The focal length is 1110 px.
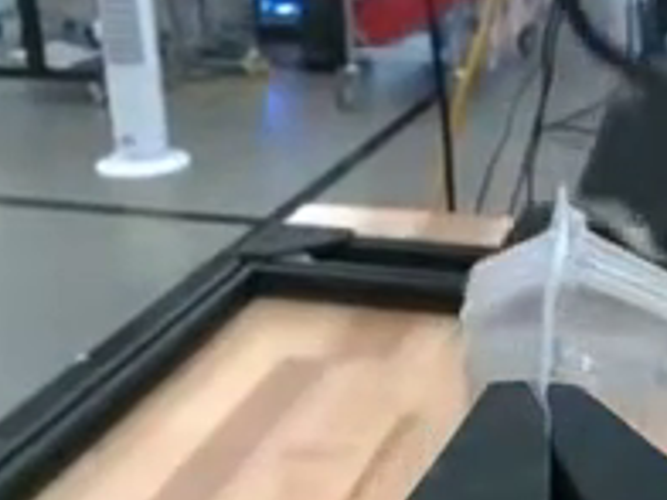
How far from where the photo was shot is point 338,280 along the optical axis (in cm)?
71.7

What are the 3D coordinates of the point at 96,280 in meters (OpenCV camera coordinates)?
(-0.582, 0.077, 2.834)

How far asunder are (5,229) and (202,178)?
657 millimetres

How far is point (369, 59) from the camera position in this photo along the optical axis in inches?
183.68

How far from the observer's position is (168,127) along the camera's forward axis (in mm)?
4226

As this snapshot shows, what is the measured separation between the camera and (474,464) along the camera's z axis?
0.084 meters

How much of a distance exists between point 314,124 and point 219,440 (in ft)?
12.084

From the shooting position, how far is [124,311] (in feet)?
8.727

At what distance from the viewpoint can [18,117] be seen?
4524 millimetres

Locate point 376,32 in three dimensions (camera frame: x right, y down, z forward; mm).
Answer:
(184, -881, 4477)

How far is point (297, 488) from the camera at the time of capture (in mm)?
521

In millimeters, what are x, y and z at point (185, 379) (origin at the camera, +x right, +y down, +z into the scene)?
(-81, 73, 632)

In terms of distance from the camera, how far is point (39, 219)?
332.2 centimetres

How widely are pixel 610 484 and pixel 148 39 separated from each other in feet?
11.927

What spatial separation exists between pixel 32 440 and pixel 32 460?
0.016m

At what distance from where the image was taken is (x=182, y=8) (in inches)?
197.26

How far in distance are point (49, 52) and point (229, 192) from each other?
1.654m
